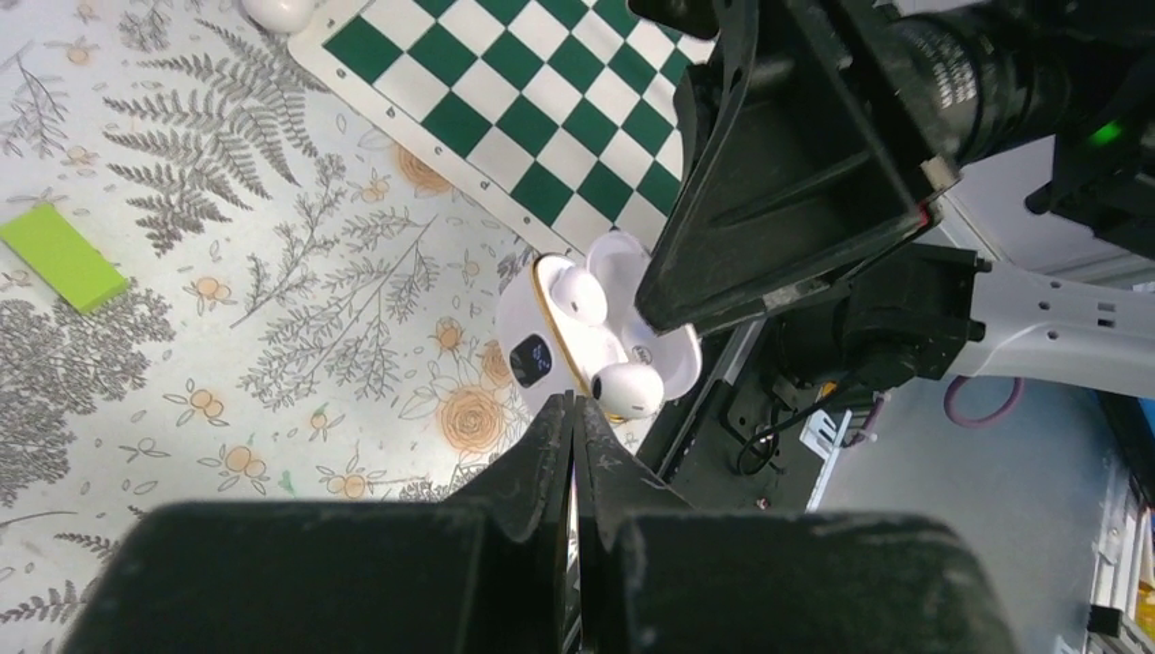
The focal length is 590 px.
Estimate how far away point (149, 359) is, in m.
0.298
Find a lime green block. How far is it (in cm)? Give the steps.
Location: (37, 235)
Endpoints: (43, 277), (82, 238)
Apparent size = sqrt((82 - 43)^2 + (277 - 238)^2) = 55 px
Real size: about 2.5 cm
Distance = focal length * real size / apparent size = 590 * 2.5 / 55 = 26.8 cm
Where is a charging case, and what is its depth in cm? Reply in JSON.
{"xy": [555, 348], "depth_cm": 16.1}
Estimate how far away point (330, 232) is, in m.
0.350
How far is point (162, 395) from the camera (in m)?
0.298
